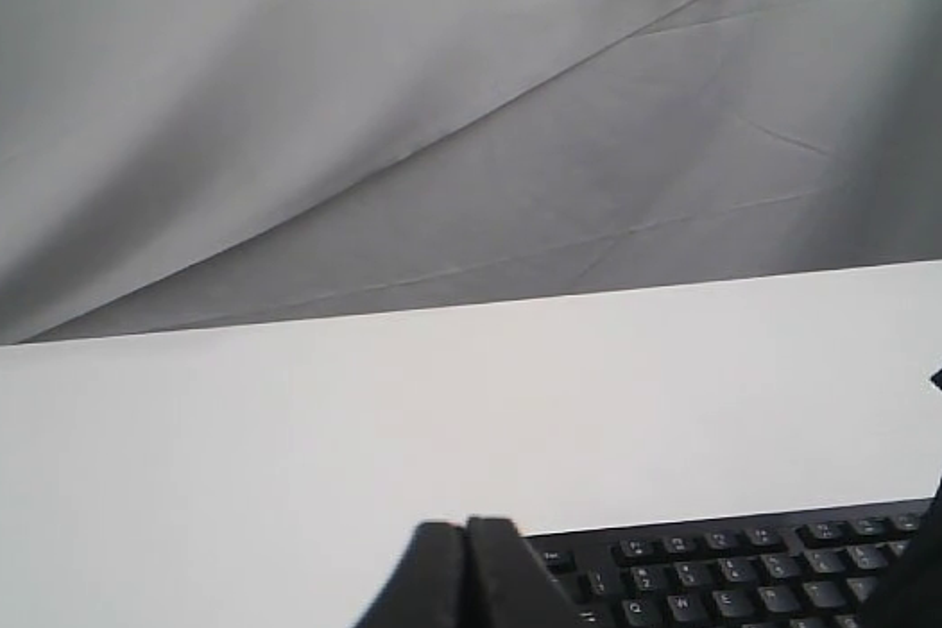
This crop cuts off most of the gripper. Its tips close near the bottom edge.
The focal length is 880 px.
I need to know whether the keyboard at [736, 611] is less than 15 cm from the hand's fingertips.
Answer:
No
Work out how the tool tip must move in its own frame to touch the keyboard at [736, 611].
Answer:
10.9 cm right, 13.5 cm down, 19.6 cm forward
